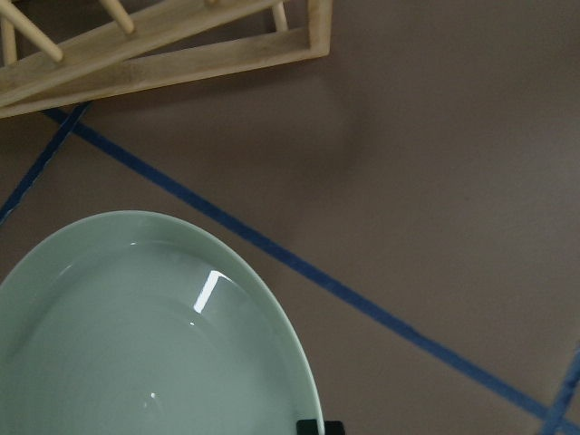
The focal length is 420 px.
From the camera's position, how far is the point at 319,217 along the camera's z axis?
0.303 meters

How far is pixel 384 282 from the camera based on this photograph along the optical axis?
294 millimetres

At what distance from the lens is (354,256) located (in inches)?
11.72

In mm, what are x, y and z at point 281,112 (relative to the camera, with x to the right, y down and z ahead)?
(-6, -80, 316)

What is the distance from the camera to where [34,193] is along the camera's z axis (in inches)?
12.54

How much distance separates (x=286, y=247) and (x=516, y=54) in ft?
0.733

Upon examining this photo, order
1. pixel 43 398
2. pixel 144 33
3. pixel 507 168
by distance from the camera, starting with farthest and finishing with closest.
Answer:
pixel 507 168, pixel 144 33, pixel 43 398

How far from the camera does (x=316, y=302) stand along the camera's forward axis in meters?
0.294

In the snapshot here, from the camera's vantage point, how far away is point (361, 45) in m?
0.320

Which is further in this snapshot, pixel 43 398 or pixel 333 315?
pixel 333 315

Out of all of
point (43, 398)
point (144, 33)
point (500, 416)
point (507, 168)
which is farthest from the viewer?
point (507, 168)

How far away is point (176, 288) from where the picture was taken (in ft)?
0.664

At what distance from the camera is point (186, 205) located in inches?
12.19

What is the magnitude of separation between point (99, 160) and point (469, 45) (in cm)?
29.3

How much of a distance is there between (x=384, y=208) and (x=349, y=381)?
122 millimetres

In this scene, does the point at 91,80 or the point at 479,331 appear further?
the point at 91,80

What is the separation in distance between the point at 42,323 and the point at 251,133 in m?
0.184

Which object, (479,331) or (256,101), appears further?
(256,101)

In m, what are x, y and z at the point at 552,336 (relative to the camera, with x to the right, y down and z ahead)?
(0.177, 0.079, 0.283)

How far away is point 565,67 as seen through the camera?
1.017 feet

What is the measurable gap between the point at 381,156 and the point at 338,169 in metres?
0.032

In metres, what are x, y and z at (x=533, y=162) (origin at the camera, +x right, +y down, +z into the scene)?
(0.174, -0.041, 0.300)

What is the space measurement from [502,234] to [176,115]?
0.253m
